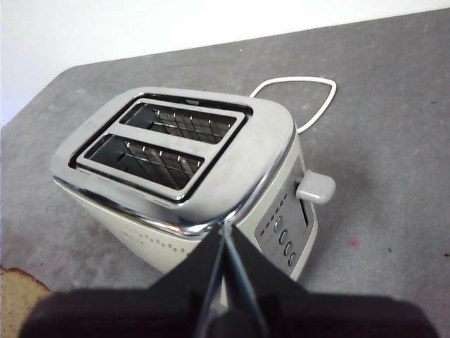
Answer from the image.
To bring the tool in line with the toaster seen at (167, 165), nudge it left.
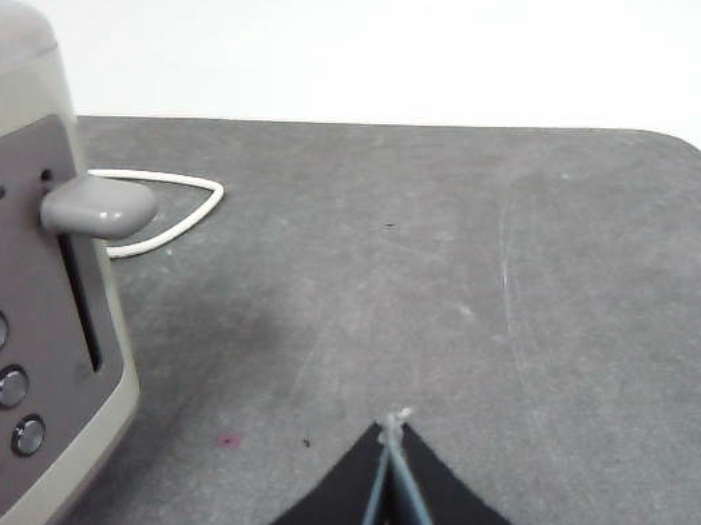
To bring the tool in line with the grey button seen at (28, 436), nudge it left.
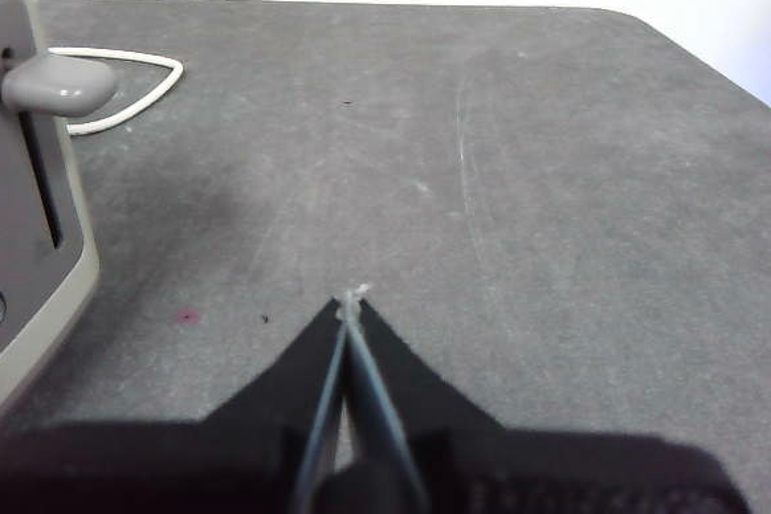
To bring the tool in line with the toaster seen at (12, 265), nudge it left.
